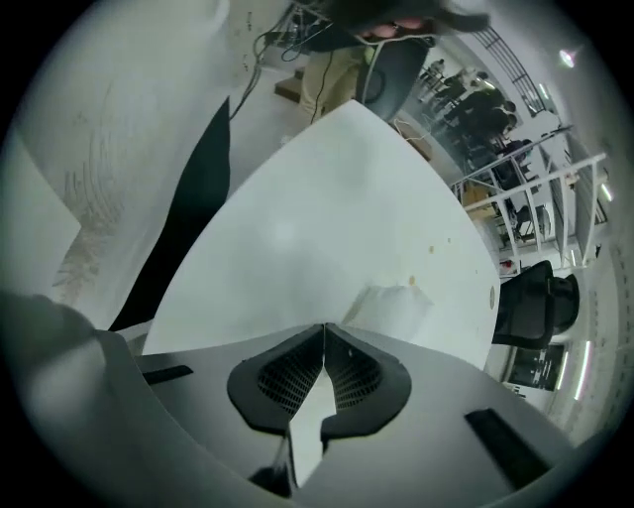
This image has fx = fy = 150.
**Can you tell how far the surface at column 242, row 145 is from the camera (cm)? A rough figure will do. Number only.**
89

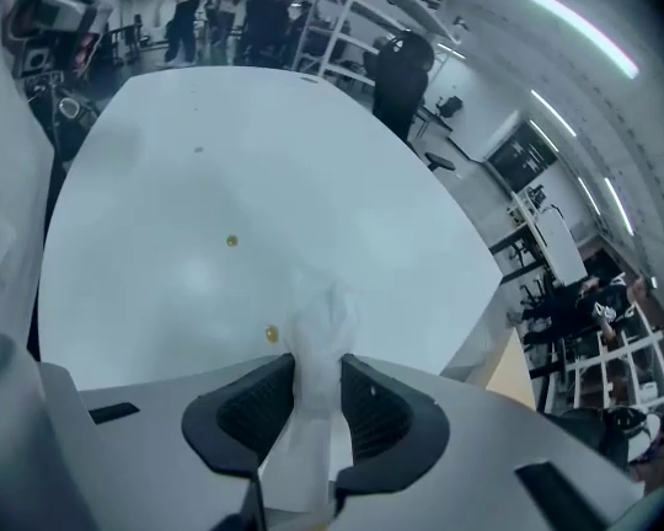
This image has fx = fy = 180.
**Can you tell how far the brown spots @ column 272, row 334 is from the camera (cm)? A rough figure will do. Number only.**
12

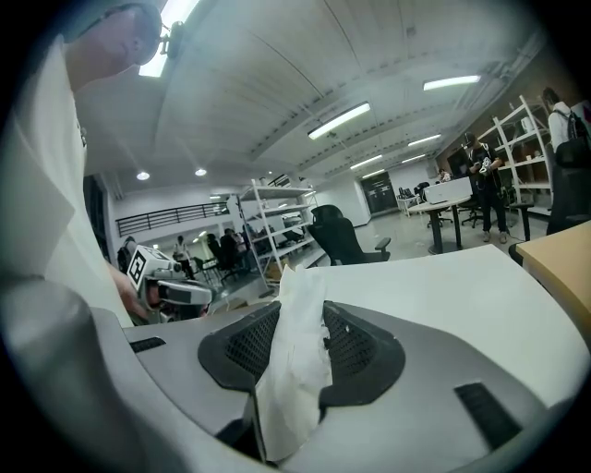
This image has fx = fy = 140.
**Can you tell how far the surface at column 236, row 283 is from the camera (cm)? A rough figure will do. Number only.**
267

